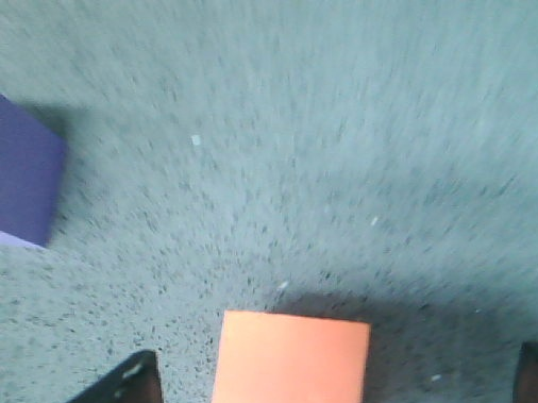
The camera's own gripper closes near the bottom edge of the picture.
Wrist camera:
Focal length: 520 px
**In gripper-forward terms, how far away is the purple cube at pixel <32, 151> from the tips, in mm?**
159mm more.

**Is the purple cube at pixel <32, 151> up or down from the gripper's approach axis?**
Move up.

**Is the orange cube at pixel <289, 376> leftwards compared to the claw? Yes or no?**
Yes.

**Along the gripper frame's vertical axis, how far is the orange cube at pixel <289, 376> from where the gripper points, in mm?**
Move 50mm down.

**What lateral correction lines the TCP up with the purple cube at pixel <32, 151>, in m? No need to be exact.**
Should be 0.15m to the left.

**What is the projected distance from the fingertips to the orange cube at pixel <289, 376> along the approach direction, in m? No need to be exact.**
0.07m ahead.

